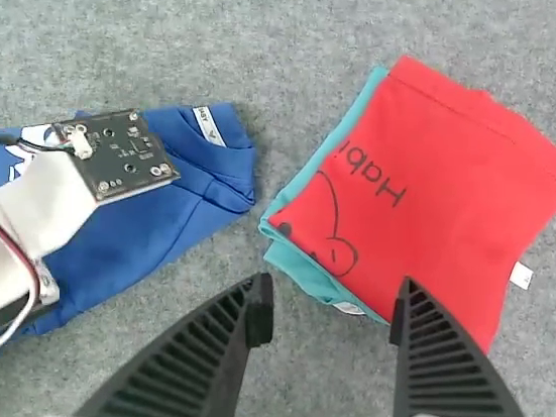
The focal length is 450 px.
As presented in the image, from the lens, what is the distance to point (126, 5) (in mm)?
362

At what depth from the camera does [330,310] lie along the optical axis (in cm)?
32.0

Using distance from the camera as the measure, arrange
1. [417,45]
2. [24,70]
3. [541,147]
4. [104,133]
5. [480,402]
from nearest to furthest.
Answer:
[480,402]
[104,133]
[541,147]
[24,70]
[417,45]

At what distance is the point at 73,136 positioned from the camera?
0.600ft

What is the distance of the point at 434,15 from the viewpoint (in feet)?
1.28

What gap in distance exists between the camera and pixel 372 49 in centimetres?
37.5

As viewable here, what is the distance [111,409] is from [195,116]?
259 millimetres

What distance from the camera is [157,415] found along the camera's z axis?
0.08 meters

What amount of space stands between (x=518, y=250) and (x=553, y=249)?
0.09 m

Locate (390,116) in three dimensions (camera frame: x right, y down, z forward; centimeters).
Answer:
(7.8, -6.4, 31.4)

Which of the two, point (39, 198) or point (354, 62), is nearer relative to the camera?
point (39, 198)

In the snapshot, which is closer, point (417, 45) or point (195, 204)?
point (195, 204)

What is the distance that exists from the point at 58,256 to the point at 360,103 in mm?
229

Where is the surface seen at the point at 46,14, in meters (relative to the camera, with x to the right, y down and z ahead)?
(-0.173, -0.145, 0.353)

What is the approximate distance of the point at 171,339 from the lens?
101 mm

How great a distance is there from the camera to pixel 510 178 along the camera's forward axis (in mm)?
293

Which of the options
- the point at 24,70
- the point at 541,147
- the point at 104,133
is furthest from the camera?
the point at 24,70

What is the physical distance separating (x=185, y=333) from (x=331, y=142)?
0.769ft

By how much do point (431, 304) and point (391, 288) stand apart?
15.8cm

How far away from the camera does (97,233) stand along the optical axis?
30.4 centimetres

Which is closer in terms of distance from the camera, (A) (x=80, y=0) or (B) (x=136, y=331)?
(B) (x=136, y=331)

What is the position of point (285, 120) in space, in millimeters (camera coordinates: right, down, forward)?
(6, -68, 351)

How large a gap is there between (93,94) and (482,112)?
0.28 m
